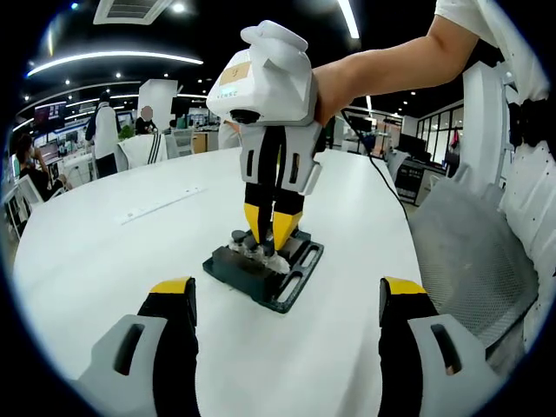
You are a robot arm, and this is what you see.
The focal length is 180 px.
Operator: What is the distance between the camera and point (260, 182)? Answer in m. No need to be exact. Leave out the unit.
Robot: 0.19
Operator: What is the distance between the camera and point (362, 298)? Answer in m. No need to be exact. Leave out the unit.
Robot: 0.22
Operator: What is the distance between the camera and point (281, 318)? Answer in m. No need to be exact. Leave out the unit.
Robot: 0.19
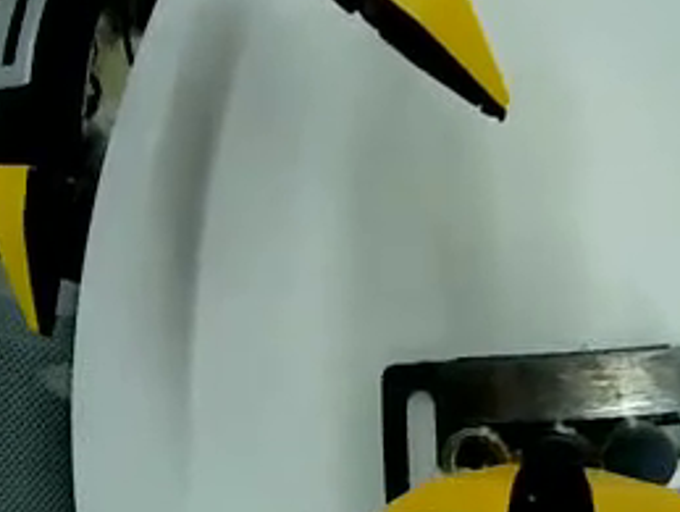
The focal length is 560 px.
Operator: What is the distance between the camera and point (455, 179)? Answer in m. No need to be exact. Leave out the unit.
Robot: 0.23
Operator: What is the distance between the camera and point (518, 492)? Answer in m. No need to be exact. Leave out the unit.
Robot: 0.10
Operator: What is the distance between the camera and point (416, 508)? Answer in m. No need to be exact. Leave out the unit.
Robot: 0.10
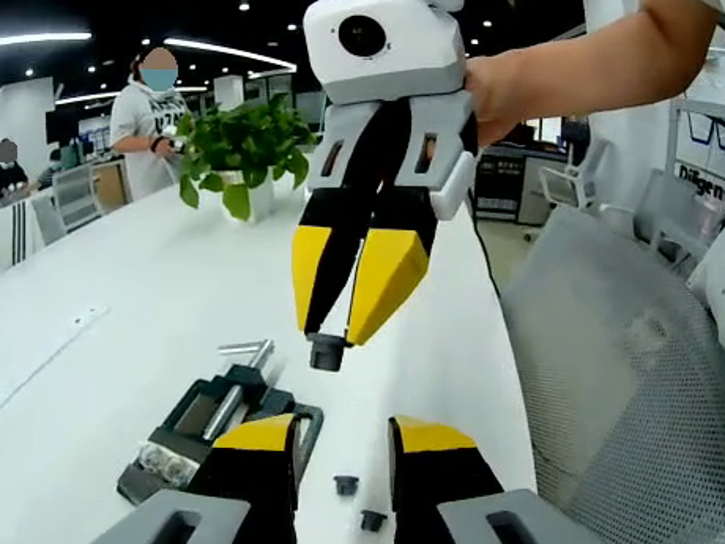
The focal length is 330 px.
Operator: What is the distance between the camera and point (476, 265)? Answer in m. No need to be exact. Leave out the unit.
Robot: 0.56
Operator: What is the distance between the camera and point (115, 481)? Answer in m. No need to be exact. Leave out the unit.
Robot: 0.18
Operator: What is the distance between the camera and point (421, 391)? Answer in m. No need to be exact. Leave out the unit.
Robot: 0.31
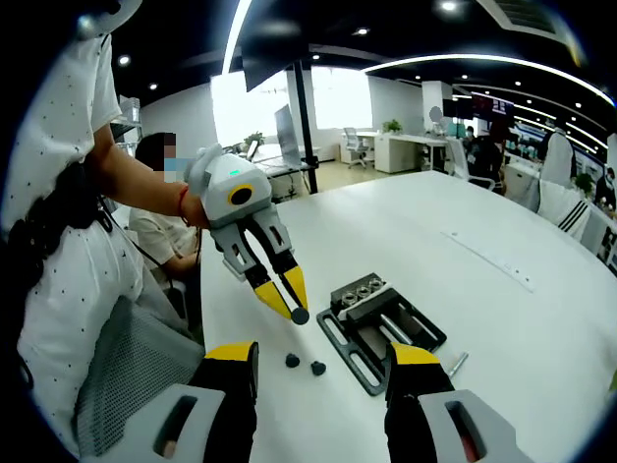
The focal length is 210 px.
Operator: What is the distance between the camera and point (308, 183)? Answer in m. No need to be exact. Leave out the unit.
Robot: 1.00
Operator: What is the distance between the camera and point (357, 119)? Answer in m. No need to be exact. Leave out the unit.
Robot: 4.39
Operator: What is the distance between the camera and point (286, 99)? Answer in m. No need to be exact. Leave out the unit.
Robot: 3.73
